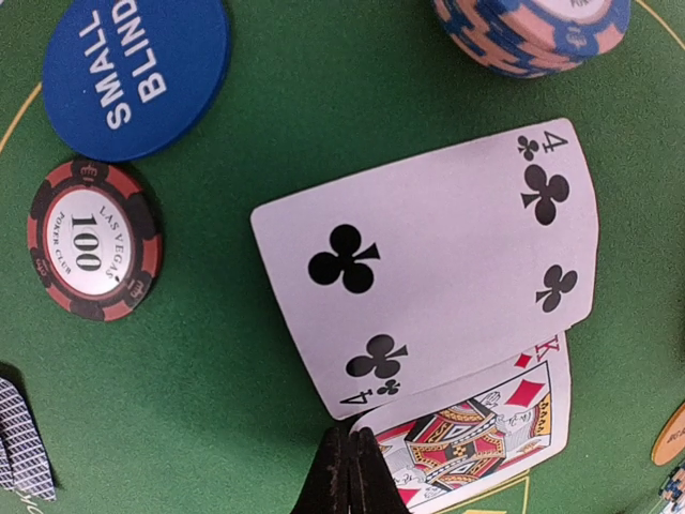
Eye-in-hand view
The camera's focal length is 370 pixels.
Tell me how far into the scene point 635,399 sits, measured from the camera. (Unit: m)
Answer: 0.11 m
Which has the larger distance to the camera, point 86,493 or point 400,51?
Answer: Point 86,493
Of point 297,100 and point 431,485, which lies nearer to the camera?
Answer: Point 297,100
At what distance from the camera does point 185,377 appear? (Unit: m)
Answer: 0.09 m
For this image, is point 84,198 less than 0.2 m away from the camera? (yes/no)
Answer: Yes
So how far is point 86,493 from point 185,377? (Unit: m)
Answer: 0.08 m
